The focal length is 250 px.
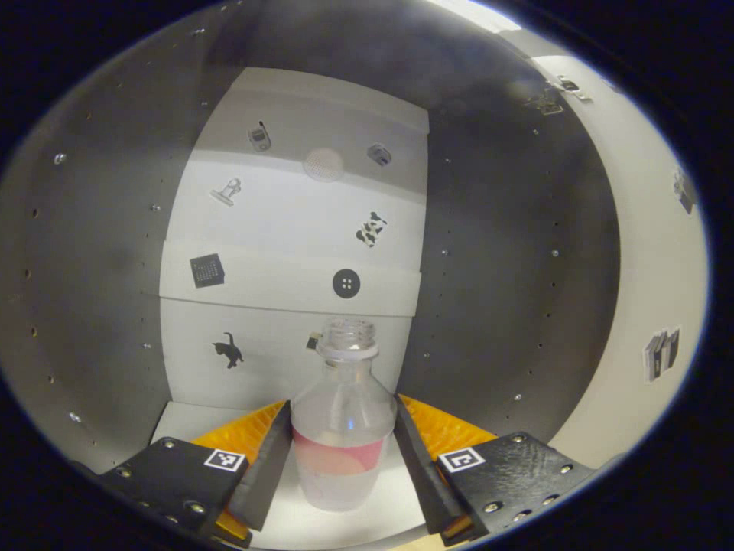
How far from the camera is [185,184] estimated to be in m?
0.22

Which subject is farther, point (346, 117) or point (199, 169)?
point (346, 117)

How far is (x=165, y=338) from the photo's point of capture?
22.1 centimetres

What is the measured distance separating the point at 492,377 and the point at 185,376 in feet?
1.26

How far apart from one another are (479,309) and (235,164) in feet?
1.20

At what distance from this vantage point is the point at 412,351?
0.37 m

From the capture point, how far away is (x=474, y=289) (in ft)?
0.91

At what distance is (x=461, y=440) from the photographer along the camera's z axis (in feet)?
0.27

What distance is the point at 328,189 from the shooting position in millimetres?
311

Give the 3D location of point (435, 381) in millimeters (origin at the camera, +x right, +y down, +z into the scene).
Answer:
(100, 167, 304)

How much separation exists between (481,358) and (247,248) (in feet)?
1.03

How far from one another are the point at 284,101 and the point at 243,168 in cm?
15.7

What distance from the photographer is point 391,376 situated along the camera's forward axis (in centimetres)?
37.3

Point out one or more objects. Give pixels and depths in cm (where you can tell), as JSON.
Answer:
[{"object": "white floor", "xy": [185, 421], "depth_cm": 18.8}, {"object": "white back panel", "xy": [290, 222], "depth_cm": 29.0}, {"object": "clear bottle", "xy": [344, 428]}]

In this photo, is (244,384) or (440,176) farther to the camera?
(440,176)

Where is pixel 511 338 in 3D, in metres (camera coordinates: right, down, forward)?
(0.153, 0.073, 0.216)

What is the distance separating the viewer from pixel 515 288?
0.22 metres
